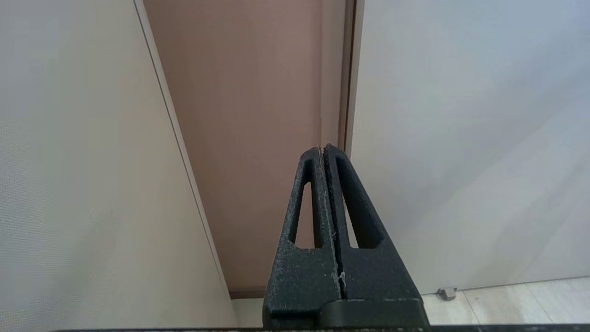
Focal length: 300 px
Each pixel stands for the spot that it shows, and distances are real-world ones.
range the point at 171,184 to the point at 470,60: 49.0 cm
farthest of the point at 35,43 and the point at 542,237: The point at 542,237
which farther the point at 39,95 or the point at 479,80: The point at 479,80
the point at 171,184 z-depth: 43.5 cm
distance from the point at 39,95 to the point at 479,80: 55.9 cm
